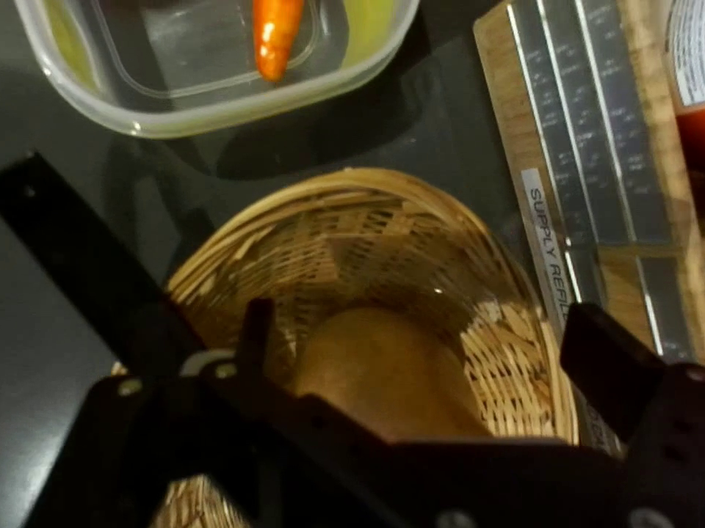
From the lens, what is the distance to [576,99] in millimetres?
188

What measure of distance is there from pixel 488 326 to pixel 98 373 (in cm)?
15.2

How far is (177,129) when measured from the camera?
0.495 feet

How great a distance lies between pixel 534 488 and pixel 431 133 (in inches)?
6.99

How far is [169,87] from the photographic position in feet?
0.671

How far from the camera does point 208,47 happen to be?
0.680 feet

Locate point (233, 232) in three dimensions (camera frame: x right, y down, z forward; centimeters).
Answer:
(-3.5, -0.9, 15.5)

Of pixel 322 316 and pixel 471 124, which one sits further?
pixel 471 124

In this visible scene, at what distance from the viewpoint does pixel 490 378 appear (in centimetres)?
21.0

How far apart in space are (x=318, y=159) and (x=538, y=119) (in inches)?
3.45

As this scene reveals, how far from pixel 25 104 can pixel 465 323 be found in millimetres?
183

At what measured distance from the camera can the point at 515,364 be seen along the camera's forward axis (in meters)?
0.202

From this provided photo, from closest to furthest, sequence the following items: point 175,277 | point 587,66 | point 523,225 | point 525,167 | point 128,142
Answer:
point 175,277 < point 587,66 < point 128,142 < point 525,167 < point 523,225

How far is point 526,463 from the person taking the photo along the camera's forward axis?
93 mm

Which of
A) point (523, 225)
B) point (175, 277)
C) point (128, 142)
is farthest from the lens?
point (523, 225)

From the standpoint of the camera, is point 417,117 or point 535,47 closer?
point 535,47

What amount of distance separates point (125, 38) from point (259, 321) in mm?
133

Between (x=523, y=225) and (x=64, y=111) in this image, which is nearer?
(x=64, y=111)

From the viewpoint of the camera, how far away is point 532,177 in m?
0.229

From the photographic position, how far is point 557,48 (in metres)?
0.189

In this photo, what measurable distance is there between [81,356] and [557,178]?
19.7 cm

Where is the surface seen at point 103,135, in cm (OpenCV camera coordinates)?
(-9.5, -4.9, 20.1)

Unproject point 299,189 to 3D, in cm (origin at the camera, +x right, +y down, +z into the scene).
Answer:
(-1.5, -2.1, 15.4)
